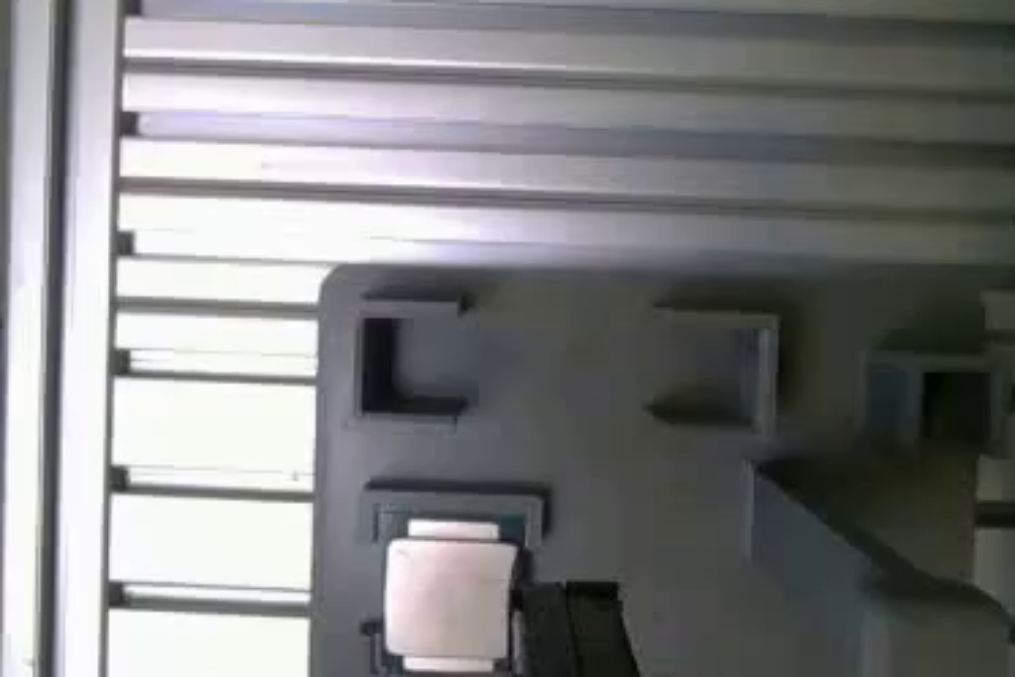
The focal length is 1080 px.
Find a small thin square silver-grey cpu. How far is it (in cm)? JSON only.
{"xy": [447, 596], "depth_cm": 33.8}
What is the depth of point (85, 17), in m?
0.356
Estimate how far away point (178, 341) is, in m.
0.360
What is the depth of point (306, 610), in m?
0.364
